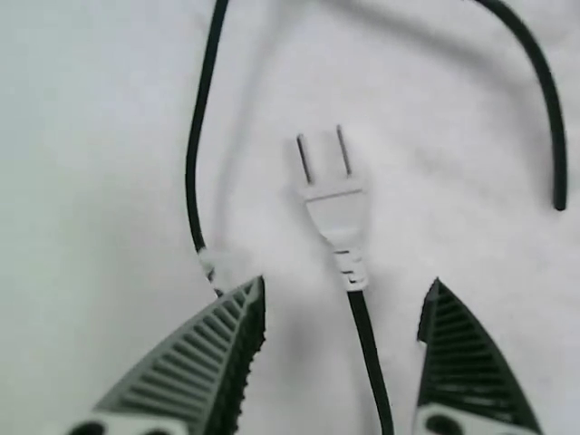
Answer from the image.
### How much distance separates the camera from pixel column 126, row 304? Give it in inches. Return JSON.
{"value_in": 6.8}

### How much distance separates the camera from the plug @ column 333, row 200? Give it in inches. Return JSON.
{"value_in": 5.4}

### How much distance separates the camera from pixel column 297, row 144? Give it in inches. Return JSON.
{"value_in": 5.3}

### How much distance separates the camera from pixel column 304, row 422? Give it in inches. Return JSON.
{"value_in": 6.8}

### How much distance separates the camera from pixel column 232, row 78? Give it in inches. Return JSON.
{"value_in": 5.2}

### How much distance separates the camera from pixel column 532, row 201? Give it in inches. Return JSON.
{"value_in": 4.9}

